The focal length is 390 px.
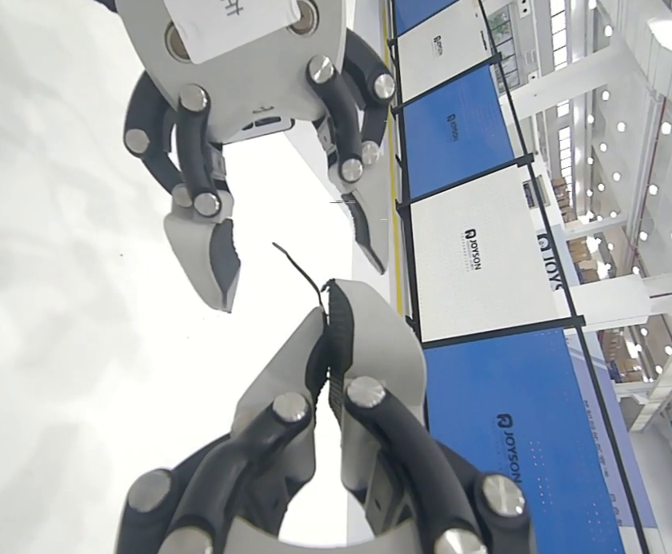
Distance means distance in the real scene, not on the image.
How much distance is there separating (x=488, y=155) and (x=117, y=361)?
3.213 meters

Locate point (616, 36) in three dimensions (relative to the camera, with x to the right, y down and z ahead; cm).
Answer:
(388.9, -328.1, 532.3)

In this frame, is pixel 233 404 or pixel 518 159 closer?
pixel 233 404

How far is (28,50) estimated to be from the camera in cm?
27.5

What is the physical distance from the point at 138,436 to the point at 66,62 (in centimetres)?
29.8

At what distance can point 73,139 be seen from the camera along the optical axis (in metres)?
0.285

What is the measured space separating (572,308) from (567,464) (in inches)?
34.89

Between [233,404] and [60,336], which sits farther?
[233,404]

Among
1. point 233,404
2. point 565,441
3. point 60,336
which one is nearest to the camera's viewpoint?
point 60,336

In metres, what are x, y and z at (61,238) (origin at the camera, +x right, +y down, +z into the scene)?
(-0.194, -0.026, 0.257)

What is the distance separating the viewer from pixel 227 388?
34.9 cm

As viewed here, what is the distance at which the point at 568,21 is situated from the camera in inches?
225.44

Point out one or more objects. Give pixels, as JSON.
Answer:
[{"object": "thin black zip tie", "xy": [308, 279]}]

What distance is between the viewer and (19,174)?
0.246 metres

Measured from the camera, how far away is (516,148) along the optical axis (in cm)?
286.4

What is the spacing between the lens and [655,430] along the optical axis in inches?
246.21

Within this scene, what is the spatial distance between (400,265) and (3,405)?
2.774m

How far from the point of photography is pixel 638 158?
5.539 m
